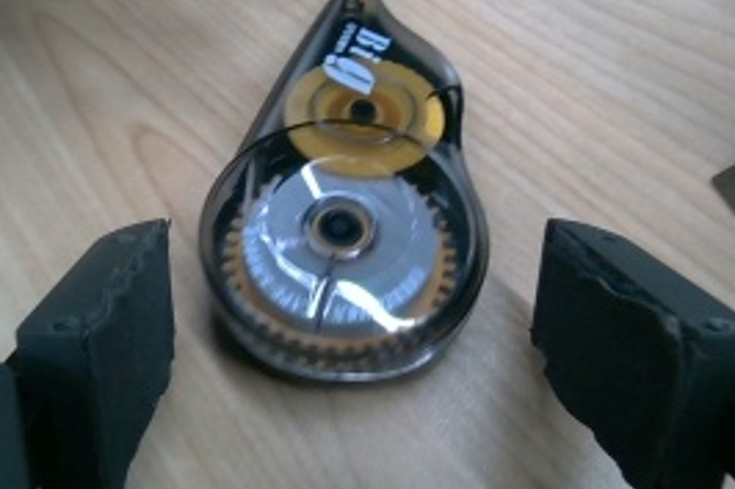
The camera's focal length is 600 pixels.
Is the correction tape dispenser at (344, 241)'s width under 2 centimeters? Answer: No.
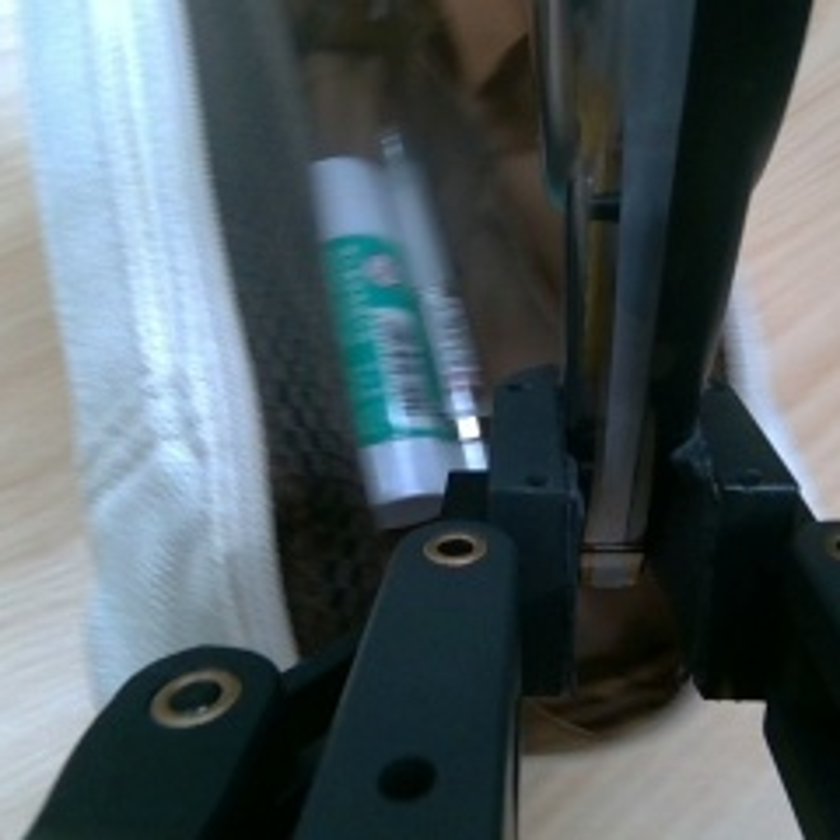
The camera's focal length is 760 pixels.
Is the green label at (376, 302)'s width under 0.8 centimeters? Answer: No.
